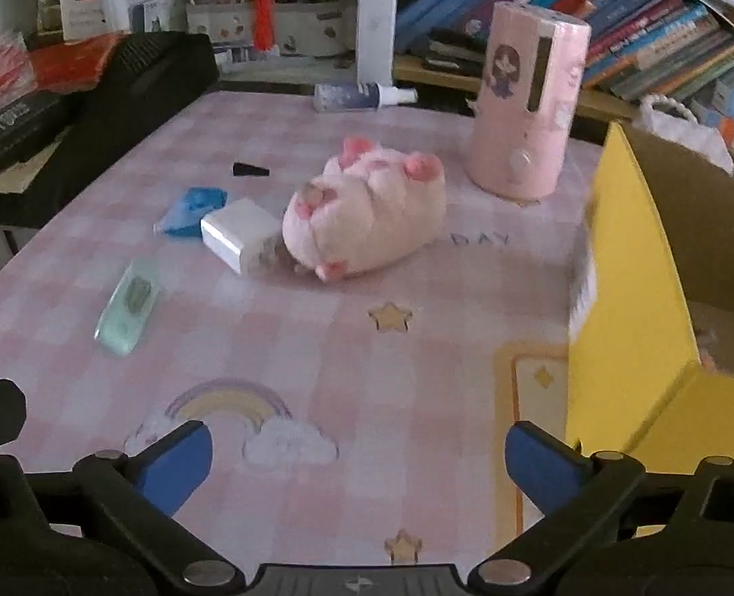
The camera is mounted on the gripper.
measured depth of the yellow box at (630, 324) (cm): 19.5
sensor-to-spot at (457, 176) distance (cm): 45.6
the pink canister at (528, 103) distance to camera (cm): 37.0
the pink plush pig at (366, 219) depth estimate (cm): 29.9
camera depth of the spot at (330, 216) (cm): 29.2
